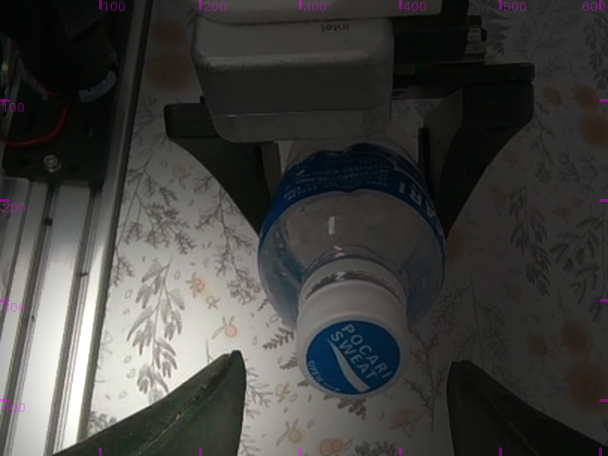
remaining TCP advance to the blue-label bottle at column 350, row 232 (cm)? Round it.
5
